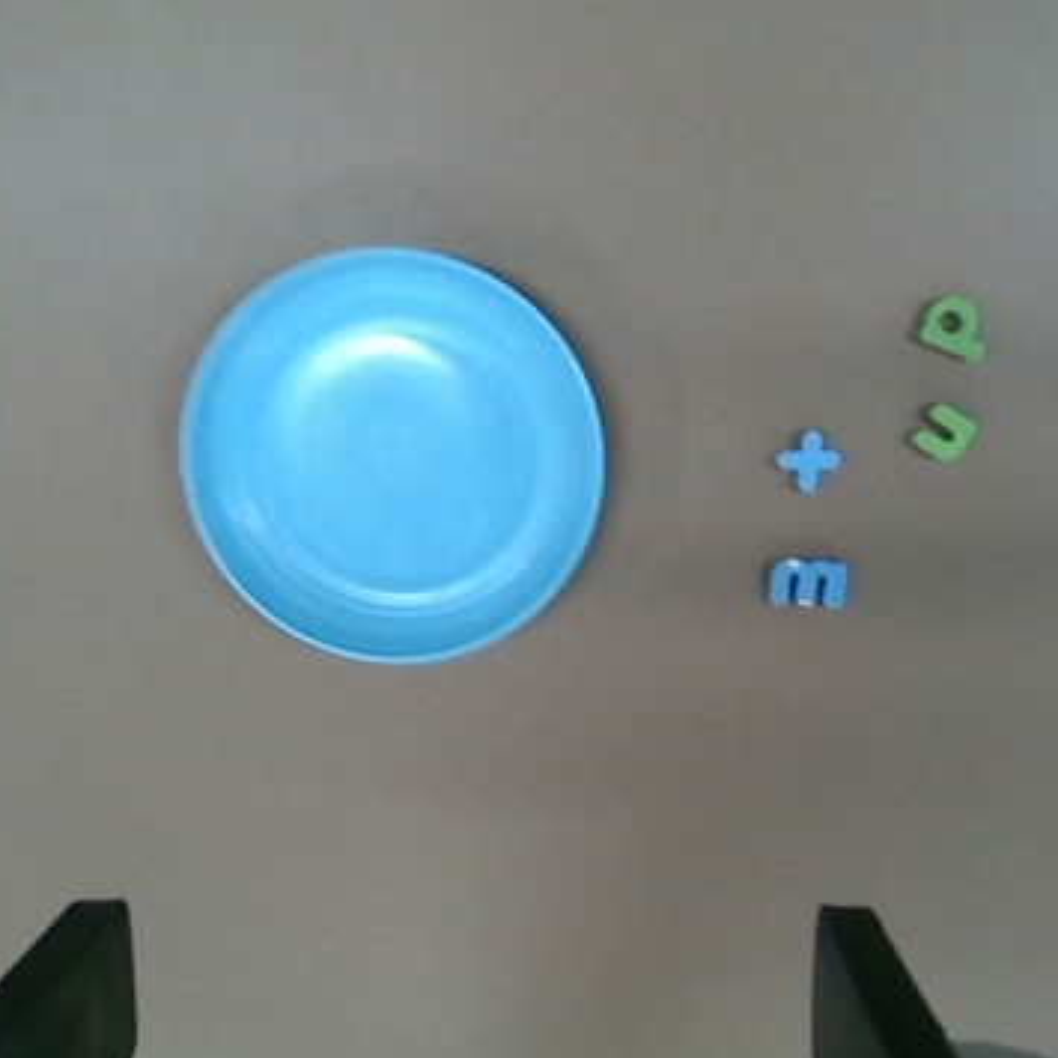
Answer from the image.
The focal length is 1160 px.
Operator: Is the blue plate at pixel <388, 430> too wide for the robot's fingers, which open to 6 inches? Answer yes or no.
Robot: Yes
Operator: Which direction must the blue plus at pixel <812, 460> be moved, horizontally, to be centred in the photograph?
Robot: Left
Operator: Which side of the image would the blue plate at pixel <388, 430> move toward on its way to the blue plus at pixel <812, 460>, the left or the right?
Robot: Right
